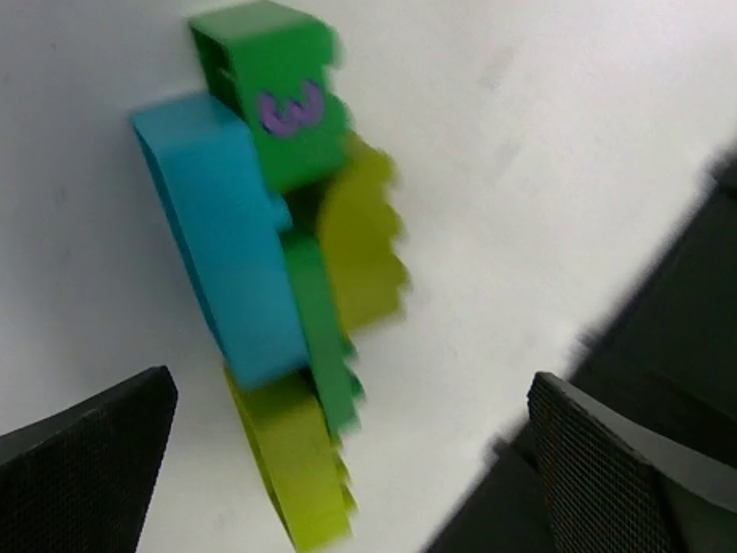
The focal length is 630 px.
Input: Compute the depth of point [712, 135] in camera coordinates.
a) 19.8 inches b) 4.8 inches c) 9.7 inches
Output: c)
Input: Which object, point [296, 48] or point [207, 64], has more distance to the camera?
a) point [207, 64] b) point [296, 48]
Output: a)
Input: distance from camera to point [82, 406]?
a) 4.5 inches b) 9.0 inches c) 2.3 inches
Output: a)
Input: How do point [288, 111] and point [728, 486] compare, which is closer to the camera?
a) point [728, 486] b) point [288, 111]
Output: a)
Input: From the camera, how far is point [135, 120]?
a) 5.4 inches b) 9.1 inches
Output: a)
Input: how far is point [135, 120] from point [288, 111] in real life
a) 1.4 inches b) 2.0 inches
Output: a)
Input: I'd like to know the distance between point [712, 135] and point [296, 48].
a) 7.7 inches b) 10.8 inches
Output: a)
